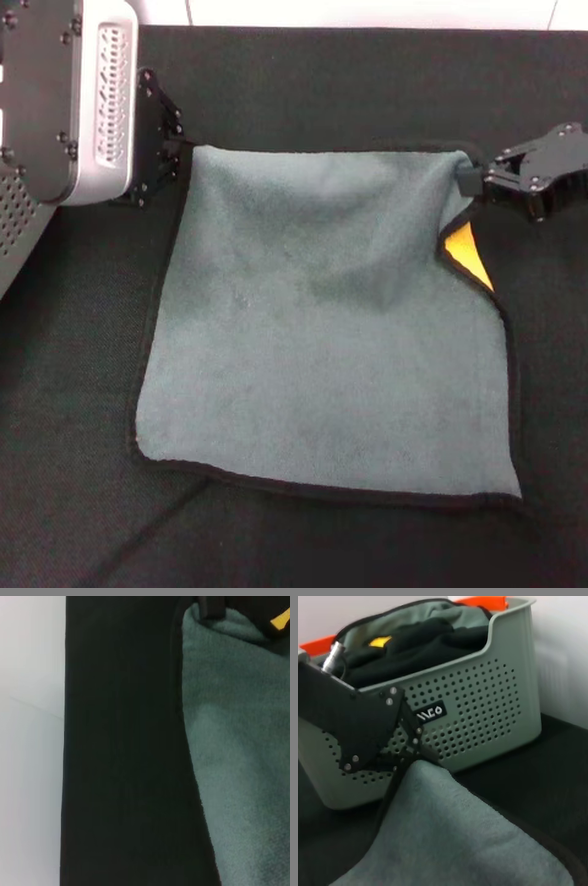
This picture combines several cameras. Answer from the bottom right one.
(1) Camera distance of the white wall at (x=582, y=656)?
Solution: 20.8 inches, roughly.
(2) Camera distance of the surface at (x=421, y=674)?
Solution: 16.8 inches, roughly.
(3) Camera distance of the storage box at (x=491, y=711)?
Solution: 18.6 inches, roughly.
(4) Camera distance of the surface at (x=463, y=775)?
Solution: 19.5 inches, roughly.
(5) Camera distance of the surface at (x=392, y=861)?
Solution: 14.6 inches, roughly.
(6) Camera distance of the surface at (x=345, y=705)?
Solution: 13.1 inches, roughly.
